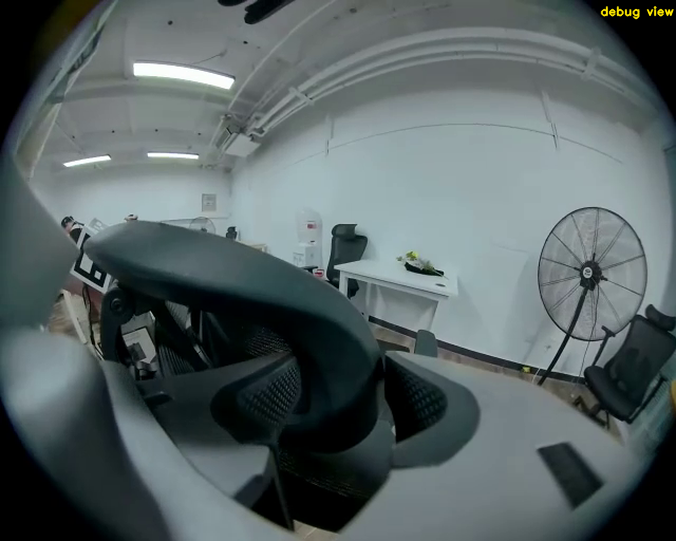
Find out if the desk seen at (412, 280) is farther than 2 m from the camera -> no
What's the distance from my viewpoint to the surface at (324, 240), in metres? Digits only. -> 2.36
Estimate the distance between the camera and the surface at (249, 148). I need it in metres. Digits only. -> 3.05
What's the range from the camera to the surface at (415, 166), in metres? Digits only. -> 1.44
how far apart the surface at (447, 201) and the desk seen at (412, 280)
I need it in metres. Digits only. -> 0.91
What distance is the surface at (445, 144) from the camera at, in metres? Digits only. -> 1.20
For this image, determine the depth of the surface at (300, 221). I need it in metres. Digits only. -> 2.27
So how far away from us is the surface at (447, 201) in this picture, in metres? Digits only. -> 1.32
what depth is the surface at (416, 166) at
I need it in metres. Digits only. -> 1.43
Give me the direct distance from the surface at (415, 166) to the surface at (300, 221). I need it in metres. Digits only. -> 1.65
